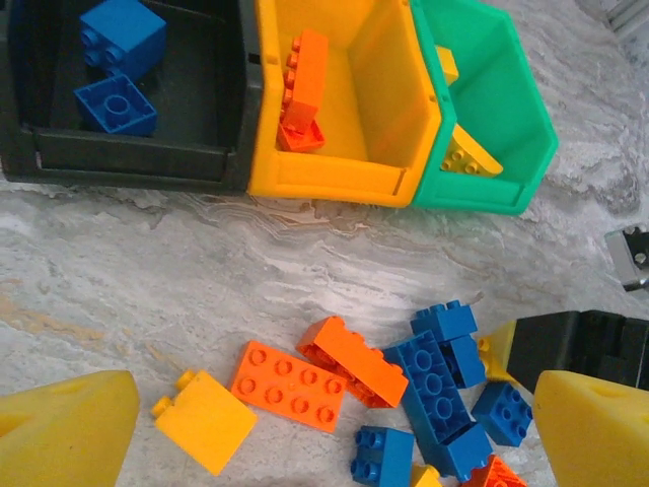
If a scanner read this picture from top to bottom, which of the yellow lego at (206, 420) or the blue lego at (123, 35) would get scanned first? -> The blue lego
Suppose the image is a map with north at the bottom. Is the blue lego at (123, 35) north of the yellow lego at (206, 420)? -> No
